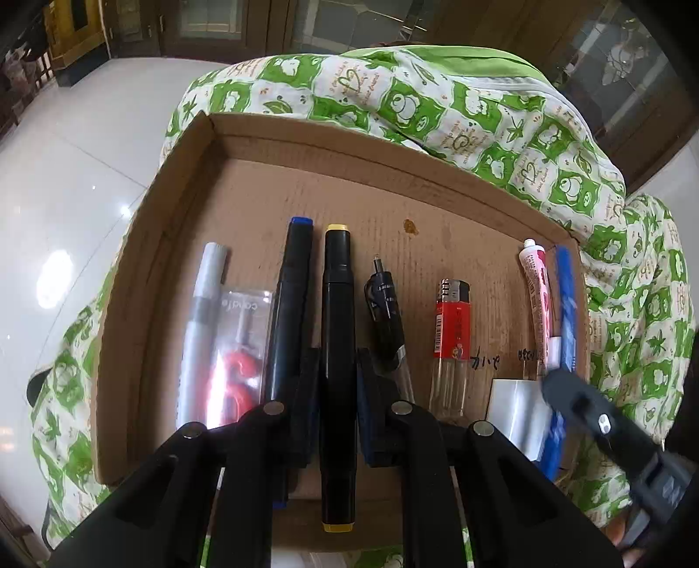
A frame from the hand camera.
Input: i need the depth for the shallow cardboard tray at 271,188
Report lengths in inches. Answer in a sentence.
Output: The camera is separated from the shallow cardboard tray at 271,188 by 6 in.
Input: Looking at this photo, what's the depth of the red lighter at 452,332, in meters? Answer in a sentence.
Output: The red lighter at 452,332 lies at roughly 0.14 m from the camera.
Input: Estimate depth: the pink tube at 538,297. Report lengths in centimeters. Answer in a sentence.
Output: The z-distance from the camera to the pink tube at 538,297 is 15 cm.
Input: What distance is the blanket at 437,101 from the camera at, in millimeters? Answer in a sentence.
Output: Relative to the camera, the blanket at 437,101 sits at a depth of 151 mm.
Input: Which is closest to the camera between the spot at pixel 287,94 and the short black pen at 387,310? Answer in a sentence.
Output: Between the short black pen at 387,310 and the spot at pixel 287,94, the nearer to the camera turns out to be the short black pen at 387,310.
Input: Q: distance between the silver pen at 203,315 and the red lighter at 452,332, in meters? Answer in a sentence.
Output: The distance of the silver pen at 203,315 from the red lighter at 452,332 is about 0.13 m.
